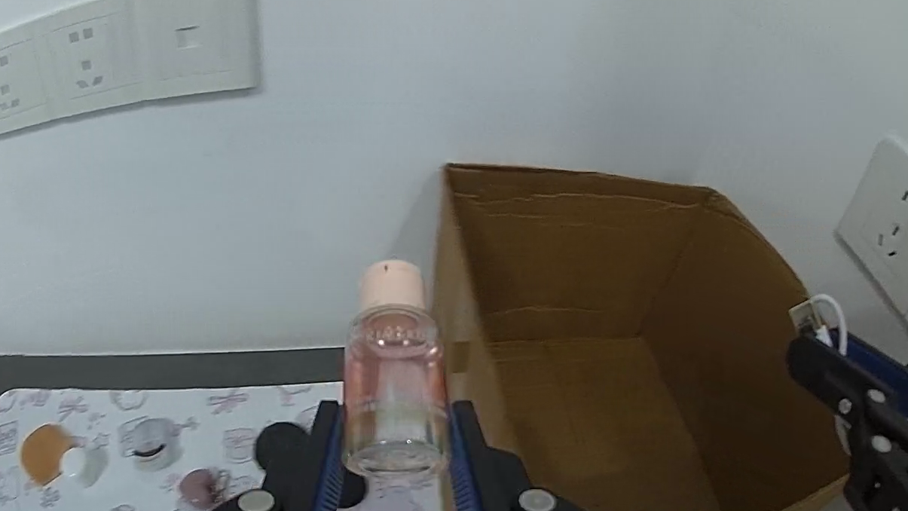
the peach cap located at x=392, y=286 to the open brown cardboard box located at x=604, y=278 dist: 14.0 in
the peach cap width: 0.8 in
